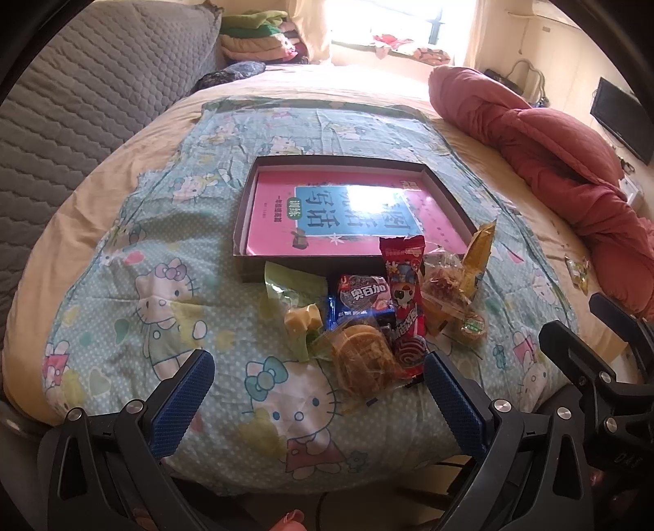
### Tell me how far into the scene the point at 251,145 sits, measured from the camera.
Around 446 millimeters.

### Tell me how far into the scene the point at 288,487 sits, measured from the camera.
Around 158 millimeters.

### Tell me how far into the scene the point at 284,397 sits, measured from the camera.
Around 181 millimeters.

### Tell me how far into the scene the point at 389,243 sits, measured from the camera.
Around 202 millimeters.

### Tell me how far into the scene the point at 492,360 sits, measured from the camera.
Around 213 millimeters.

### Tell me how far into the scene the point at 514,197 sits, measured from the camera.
Around 457 millimeters.

